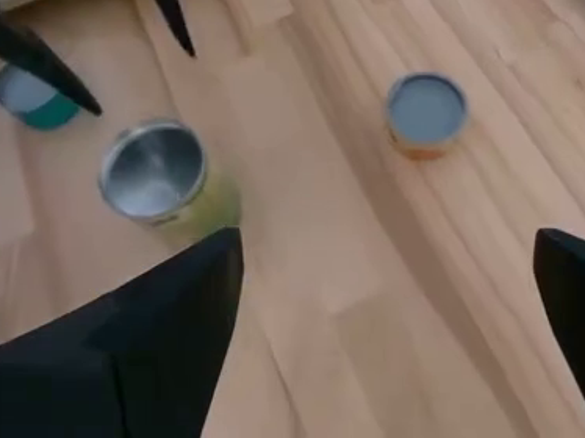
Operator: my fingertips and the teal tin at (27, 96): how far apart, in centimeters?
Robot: The teal tin at (27, 96) is 43.2 cm away.
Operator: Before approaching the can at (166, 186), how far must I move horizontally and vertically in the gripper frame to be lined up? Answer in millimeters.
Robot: The gripper should go 124 mm left and 71 mm down.
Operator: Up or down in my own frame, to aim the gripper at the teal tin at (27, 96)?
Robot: The gripper should go down.
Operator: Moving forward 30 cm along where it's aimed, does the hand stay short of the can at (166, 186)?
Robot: no
